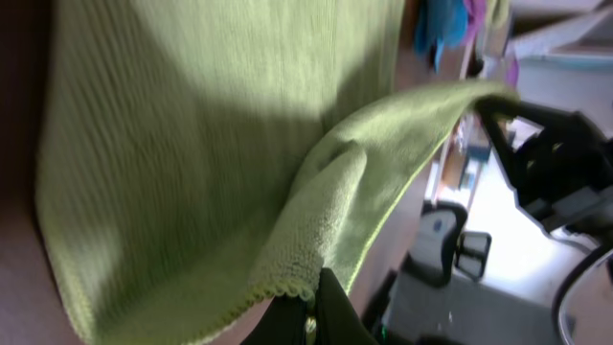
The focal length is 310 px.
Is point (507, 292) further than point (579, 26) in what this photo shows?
Yes

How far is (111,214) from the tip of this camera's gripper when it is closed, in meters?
0.070

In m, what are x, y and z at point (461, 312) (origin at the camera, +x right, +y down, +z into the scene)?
(1.473, 1.350, 2.981)

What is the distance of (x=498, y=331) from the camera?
2819 mm

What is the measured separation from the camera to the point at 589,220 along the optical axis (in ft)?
0.759

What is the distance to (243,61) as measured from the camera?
0.138 m

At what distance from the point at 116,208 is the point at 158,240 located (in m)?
0.025

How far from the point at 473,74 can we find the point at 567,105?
6.506 ft

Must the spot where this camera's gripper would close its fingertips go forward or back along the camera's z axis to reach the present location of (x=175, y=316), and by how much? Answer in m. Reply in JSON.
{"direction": "forward", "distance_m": 0.030}

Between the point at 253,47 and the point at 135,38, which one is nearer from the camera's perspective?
the point at 135,38

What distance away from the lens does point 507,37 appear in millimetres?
1125

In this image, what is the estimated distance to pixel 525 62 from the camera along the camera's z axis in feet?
8.385

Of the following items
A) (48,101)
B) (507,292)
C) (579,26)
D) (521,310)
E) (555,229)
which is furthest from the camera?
(507,292)

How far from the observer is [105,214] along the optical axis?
103mm

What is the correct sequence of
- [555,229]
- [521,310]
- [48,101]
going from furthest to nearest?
1. [521,310]
2. [555,229]
3. [48,101]

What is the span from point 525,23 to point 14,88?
1629 mm

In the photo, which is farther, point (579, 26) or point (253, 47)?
point (579, 26)

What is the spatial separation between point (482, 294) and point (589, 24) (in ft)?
9.086

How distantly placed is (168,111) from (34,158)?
42 millimetres

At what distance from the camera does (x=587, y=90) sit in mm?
2442

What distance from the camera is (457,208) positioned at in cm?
182.4

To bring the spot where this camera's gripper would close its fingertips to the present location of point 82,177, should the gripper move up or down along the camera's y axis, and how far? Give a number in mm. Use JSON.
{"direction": "up", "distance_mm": 32}

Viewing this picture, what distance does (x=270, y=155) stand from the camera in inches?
6.73

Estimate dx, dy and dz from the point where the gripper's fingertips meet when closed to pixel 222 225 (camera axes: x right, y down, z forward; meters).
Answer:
(-0.041, -0.008, 0.057)

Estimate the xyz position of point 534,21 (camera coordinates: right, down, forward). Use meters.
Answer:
(0.902, -0.604, 1.227)

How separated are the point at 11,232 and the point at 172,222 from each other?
0.185 ft

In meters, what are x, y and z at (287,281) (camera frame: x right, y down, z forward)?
(-0.006, 0.028, 0.082)
